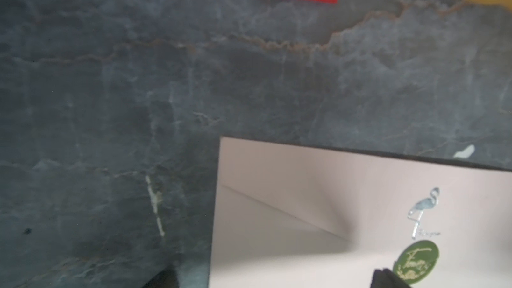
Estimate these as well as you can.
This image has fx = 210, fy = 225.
If you average the pixel positions of the white envelope at (312, 224) and the green seal at (416, 262), is the result to the left or right of the white envelope at (312, 224)? Right
Project the centers of the green seal at (416, 262) and the white envelope at (312, 224) onto the image's horizontal axis. Which end of the resulting interval, left or right, comes from the white envelope at (312, 224)? Left
